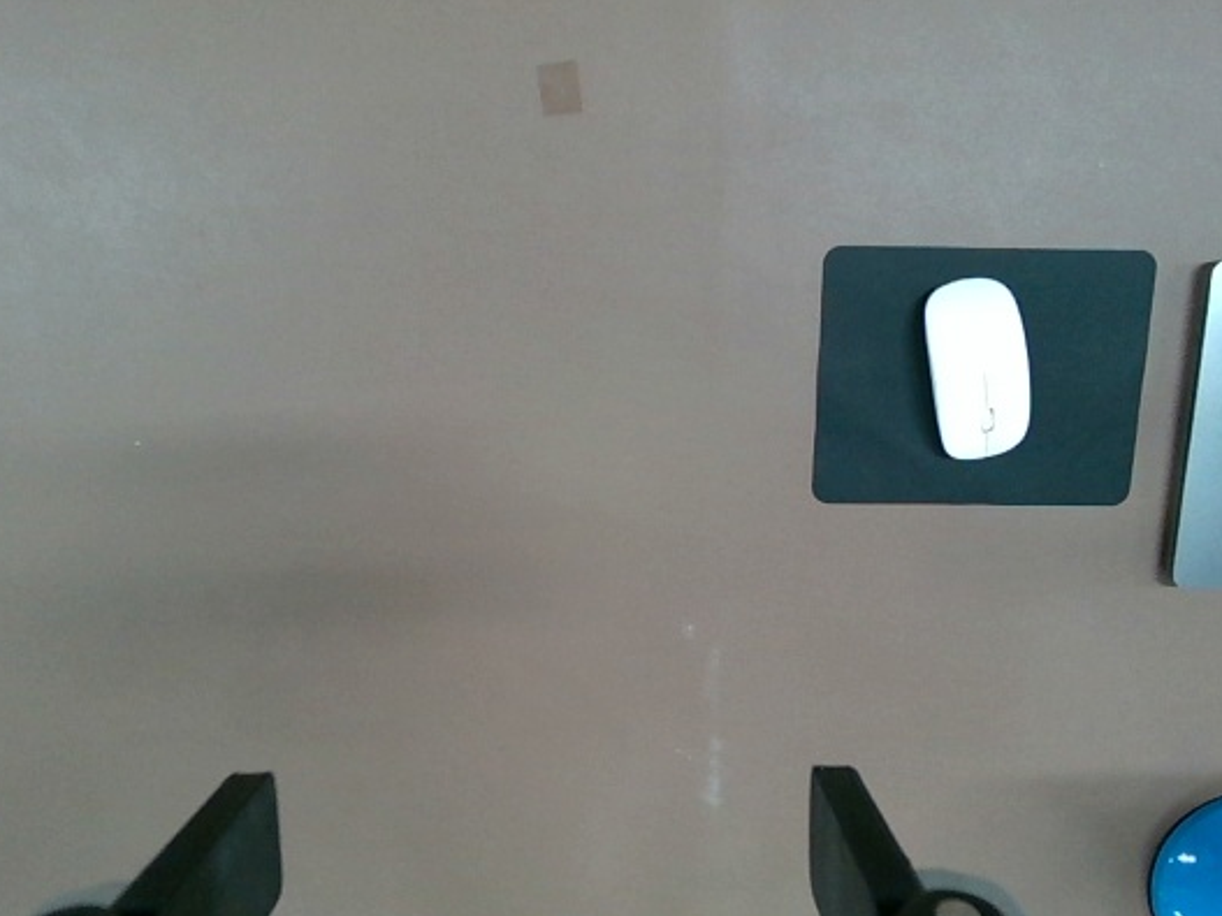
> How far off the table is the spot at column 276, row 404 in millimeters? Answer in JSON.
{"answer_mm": 0}
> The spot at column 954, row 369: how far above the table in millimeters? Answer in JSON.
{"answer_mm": 18}
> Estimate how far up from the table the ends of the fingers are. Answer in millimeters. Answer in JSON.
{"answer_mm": 407}
